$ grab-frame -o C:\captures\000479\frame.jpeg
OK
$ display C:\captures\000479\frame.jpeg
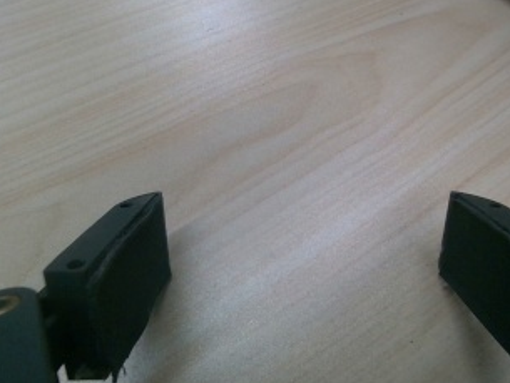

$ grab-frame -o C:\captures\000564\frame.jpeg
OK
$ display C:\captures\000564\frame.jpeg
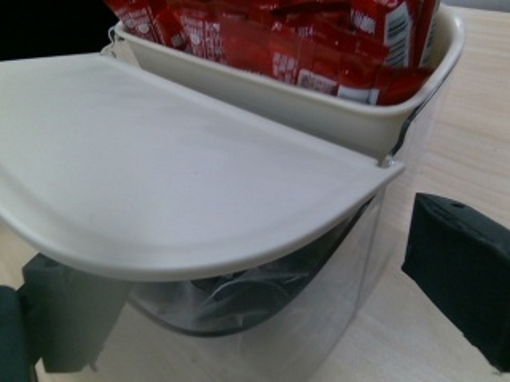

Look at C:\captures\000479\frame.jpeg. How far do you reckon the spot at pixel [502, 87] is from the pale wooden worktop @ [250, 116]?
0.099 m.
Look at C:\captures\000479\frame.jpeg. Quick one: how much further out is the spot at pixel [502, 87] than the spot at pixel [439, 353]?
0.042 m.
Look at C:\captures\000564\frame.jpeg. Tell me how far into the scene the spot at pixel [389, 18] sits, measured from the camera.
0.108 m.
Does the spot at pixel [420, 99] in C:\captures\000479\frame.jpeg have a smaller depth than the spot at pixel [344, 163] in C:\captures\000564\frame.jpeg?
No.
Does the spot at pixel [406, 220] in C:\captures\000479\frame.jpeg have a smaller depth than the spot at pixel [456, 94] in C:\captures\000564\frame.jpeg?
Yes.
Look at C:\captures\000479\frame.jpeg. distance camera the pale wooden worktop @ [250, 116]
0.134 m.
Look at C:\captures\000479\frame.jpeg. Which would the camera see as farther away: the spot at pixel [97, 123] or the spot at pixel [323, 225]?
The spot at pixel [97, 123].
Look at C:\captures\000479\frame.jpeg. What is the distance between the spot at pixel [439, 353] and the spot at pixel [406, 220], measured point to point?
0.039 m.
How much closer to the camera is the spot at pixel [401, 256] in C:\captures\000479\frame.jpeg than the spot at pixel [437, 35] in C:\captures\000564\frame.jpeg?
0.024 m.
